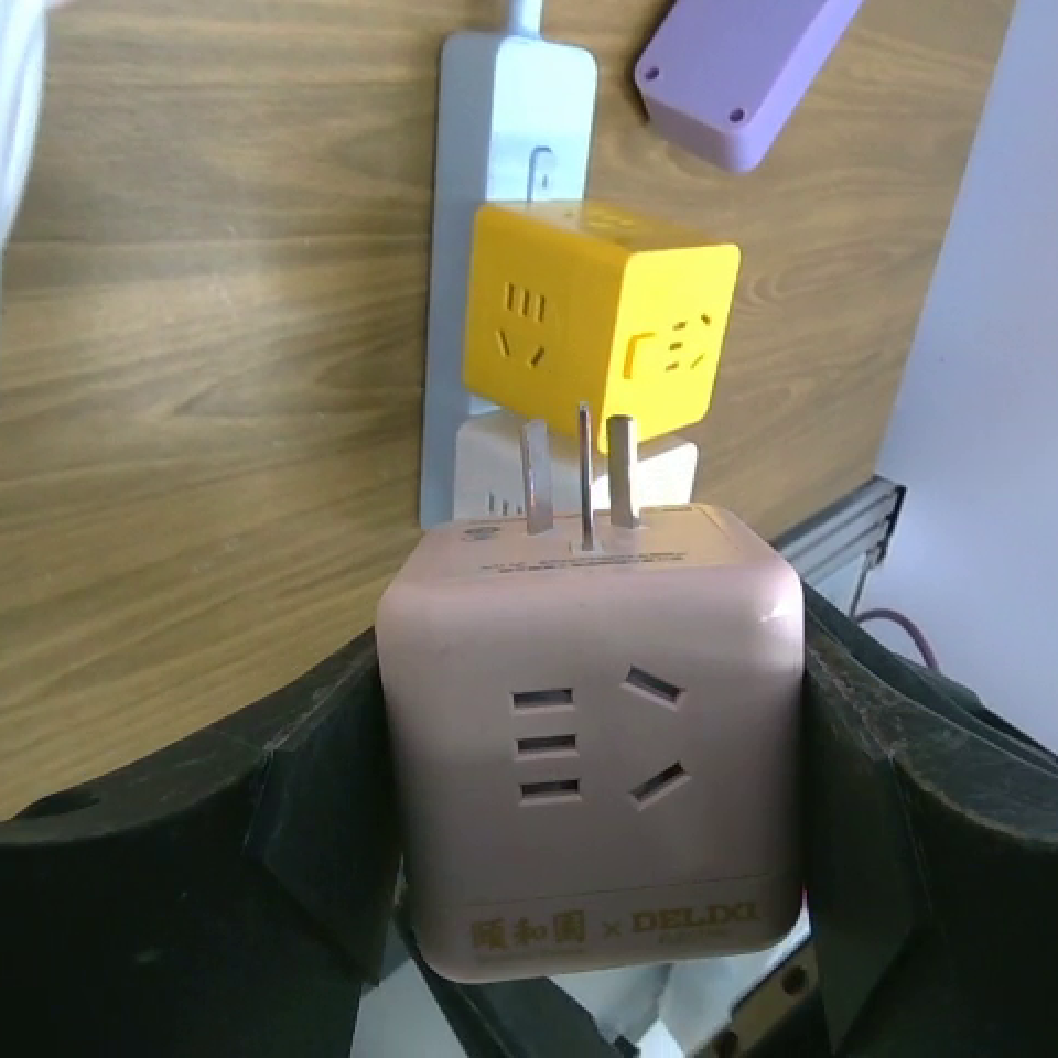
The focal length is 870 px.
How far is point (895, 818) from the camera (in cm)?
8.3
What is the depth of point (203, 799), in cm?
7.4
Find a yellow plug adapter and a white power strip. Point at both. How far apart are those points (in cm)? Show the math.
Yellow plug adapter: at (600, 303), depth ≈ 23.3 cm
White power strip: at (516, 93), depth ≈ 24.9 cm
Gap across the image ≈ 7.0 cm
Depth gap = 24.9 - 23.3 = 1.6 cm
Straight-line distance = √(gap across the image² + depth gap²) = √(7.0² + 1.6²) = 7.2 cm
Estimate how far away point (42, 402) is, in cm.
20.8
